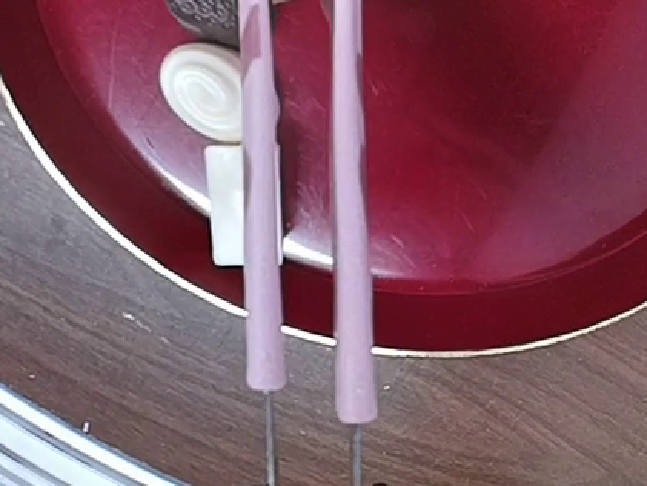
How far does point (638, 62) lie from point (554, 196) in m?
0.054

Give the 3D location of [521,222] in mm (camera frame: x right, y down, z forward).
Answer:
(65, -7, 163)

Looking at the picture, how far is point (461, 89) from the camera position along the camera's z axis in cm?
15.1

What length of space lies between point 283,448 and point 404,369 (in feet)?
0.203

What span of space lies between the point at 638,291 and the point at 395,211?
8.5 cm

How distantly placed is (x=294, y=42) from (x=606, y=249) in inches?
4.91

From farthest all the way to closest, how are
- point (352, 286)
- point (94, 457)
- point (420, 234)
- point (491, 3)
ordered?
point (94, 457) → point (420, 234) → point (491, 3) → point (352, 286)

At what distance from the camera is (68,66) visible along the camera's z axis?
0.502ft

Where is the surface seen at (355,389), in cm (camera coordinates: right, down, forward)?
(0.5, 2.4, 8.4)

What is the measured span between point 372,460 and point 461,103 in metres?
0.143

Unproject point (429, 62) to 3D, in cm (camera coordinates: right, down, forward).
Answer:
(3.2, -5.4, 14.9)

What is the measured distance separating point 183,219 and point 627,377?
181mm

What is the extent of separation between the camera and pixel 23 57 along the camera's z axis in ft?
0.460

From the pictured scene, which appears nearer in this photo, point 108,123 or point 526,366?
point 108,123

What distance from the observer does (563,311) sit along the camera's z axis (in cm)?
15.5

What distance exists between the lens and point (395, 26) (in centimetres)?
14.6

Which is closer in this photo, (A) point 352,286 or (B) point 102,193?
(A) point 352,286

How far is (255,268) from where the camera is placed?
0.081m

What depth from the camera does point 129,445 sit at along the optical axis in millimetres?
211

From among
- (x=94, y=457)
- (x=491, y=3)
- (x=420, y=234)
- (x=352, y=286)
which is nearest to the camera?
(x=352, y=286)

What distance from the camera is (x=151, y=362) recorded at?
19.4 centimetres

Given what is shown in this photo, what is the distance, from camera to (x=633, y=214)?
0.159 m

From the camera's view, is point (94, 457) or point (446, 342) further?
point (94, 457)
